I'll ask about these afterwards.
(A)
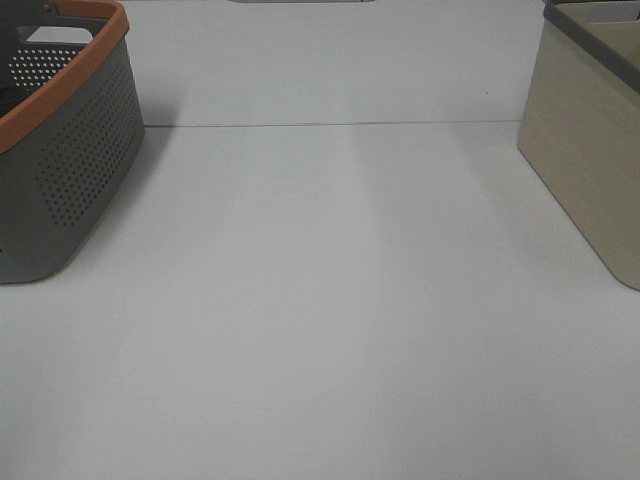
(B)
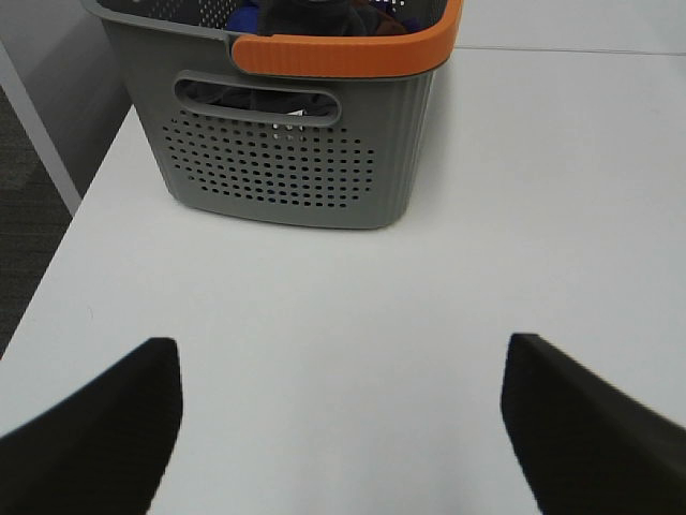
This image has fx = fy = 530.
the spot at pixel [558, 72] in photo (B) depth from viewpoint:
0.660 m.
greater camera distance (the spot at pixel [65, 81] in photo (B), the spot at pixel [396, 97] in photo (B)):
The spot at pixel [65, 81] in photo (B).
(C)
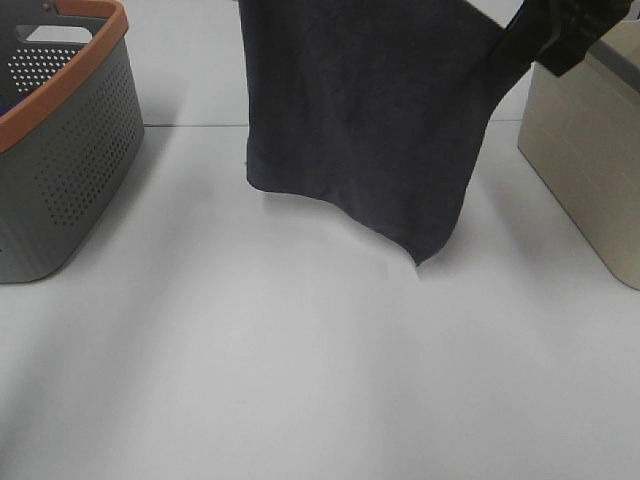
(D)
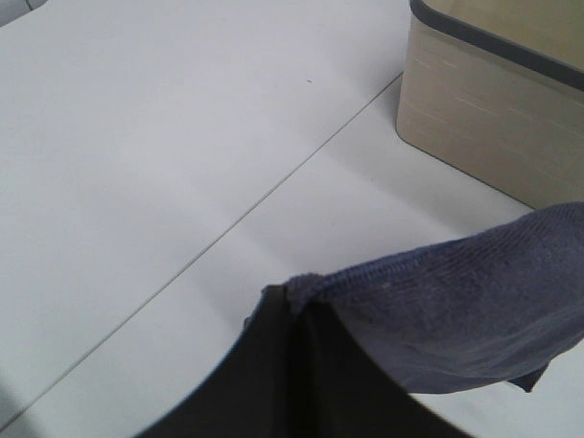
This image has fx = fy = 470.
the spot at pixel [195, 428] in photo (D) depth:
0.063 m.
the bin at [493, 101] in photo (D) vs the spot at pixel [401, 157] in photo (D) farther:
The spot at pixel [401, 157] in photo (D).
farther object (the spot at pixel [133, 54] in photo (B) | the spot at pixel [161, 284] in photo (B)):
The spot at pixel [161, 284] in photo (B).
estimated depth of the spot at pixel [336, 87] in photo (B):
0.353 m.
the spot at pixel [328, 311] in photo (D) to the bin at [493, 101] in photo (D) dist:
0.485 m.
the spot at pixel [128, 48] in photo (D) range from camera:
0.758 m.
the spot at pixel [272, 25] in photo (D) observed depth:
0.781 m.
